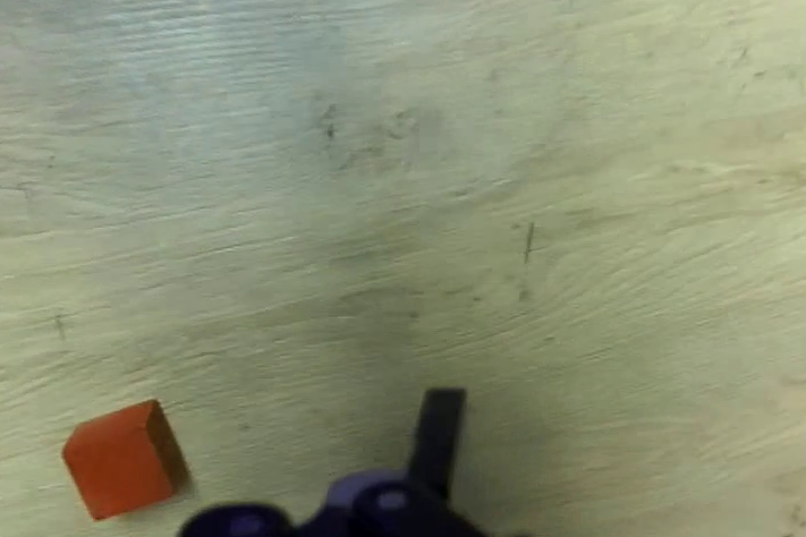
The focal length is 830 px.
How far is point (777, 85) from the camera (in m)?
0.47
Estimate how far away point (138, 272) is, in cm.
40.9
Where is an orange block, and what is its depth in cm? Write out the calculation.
Position in the image: (119, 454)
Edge pixels: (107, 415), (140, 506)
Size in the image = √((140 - 107)² + (506 - 415)²) = 97 px
Real size ≈ 4.8 cm
Distance from the camera = focal length × real size / size in the image = 830 × 4.8 / 97 = 41.1 cm
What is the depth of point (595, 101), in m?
0.45
